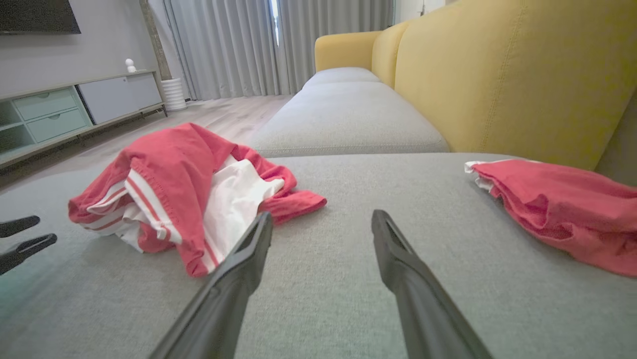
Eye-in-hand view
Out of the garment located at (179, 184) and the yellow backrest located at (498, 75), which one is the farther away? the yellow backrest
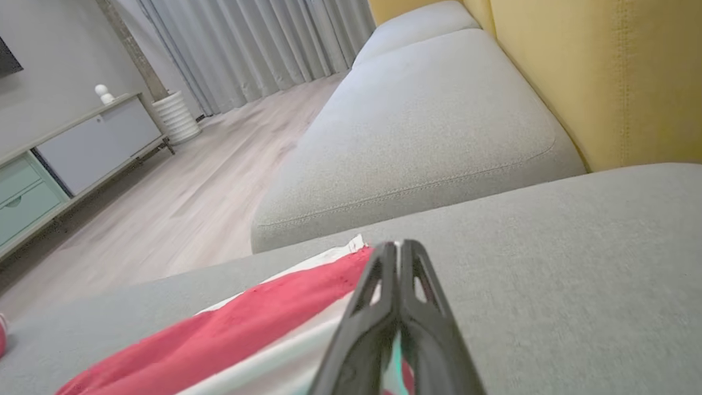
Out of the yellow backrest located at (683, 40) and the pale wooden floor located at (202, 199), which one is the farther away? the pale wooden floor
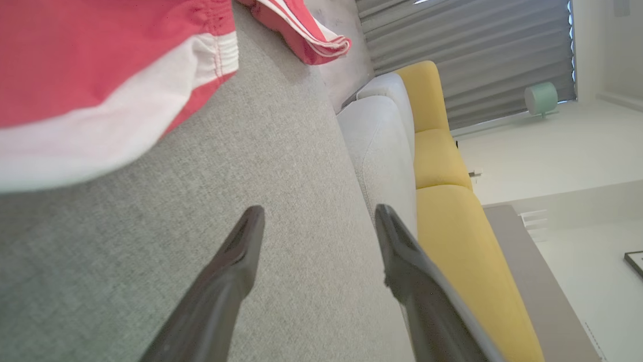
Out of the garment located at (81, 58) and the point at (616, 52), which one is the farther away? the point at (616, 52)
